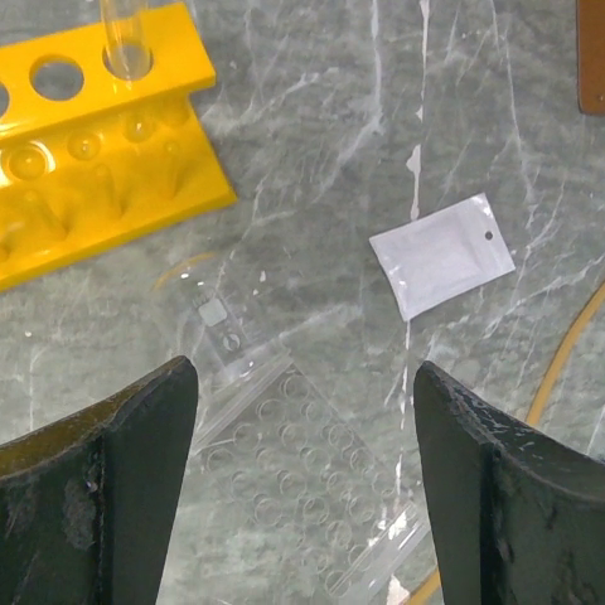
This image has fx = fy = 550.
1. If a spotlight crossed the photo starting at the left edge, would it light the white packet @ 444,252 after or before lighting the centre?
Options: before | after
after
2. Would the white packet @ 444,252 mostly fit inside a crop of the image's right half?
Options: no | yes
yes
